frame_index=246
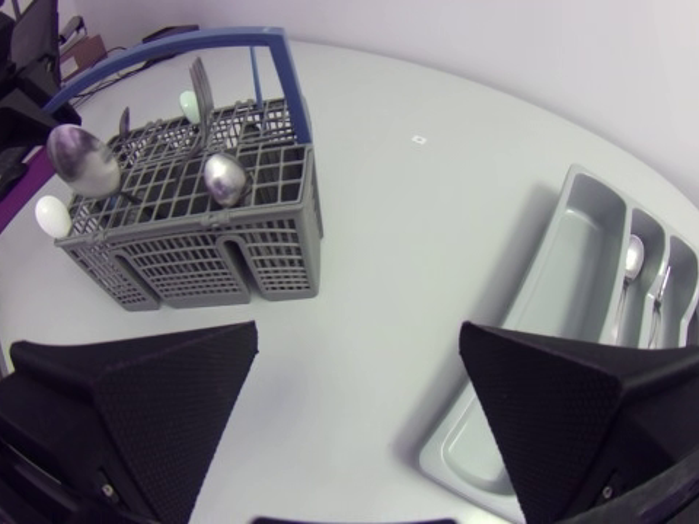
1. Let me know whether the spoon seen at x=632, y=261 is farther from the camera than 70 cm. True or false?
false
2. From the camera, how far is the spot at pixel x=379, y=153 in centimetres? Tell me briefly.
The spot at pixel x=379, y=153 sits about 41 cm away.
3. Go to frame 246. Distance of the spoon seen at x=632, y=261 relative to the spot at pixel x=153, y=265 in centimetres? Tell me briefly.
I'd say 48 cm.
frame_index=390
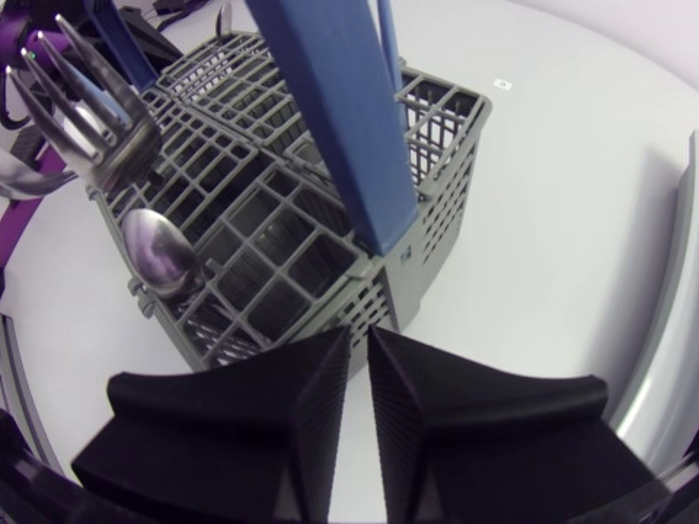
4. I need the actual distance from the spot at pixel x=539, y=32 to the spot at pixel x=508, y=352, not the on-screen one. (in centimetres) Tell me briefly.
42 cm
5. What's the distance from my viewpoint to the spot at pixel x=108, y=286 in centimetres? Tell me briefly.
It's roughly 27 cm from the lens.
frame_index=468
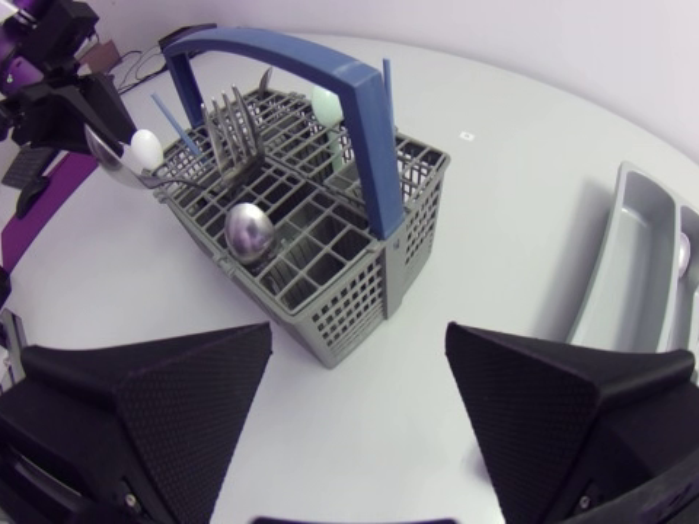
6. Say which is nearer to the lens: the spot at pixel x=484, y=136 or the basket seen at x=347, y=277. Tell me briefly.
I'd say the basket seen at x=347, y=277.
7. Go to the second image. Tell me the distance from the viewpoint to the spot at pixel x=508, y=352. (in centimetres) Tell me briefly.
That's 18 cm.
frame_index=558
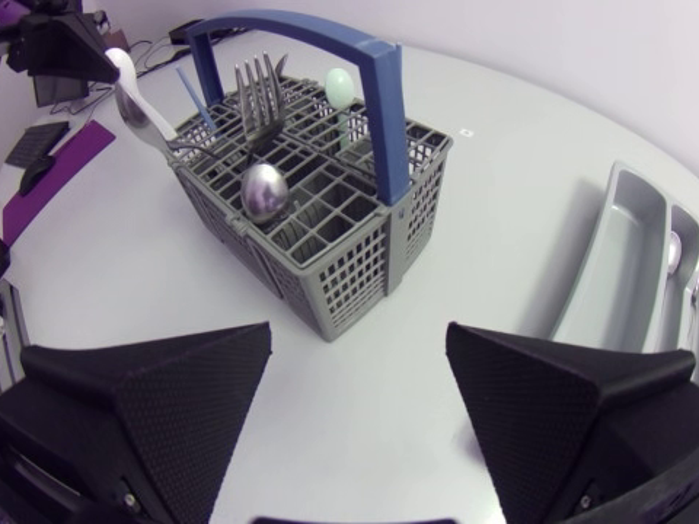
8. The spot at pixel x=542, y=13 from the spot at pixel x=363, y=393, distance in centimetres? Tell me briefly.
65 cm
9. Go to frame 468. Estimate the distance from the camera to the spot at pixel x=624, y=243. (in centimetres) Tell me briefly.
I'd say 28 cm.
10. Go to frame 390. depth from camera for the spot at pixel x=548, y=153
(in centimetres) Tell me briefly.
About 24 cm.
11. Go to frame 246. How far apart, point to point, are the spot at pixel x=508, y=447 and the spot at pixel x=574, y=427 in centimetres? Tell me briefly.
Close to 3 cm.
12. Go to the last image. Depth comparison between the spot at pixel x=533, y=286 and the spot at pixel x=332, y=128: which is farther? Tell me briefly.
I'd go with the spot at pixel x=533, y=286.
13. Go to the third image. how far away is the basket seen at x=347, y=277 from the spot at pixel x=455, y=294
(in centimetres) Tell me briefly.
The distance is about 15 cm.
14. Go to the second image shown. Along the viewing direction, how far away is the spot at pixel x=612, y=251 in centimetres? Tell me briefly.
About 19 cm.
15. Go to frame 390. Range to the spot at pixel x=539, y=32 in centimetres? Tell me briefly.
Its depth is about 32 cm.
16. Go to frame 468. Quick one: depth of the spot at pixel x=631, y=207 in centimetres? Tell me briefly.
The spot at pixel x=631, y=207 sits about 29 cm away.
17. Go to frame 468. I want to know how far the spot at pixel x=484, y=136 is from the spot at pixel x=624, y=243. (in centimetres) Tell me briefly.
About 23 cm.
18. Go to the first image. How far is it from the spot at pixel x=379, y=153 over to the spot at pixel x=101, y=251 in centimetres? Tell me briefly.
Around 34 cm.
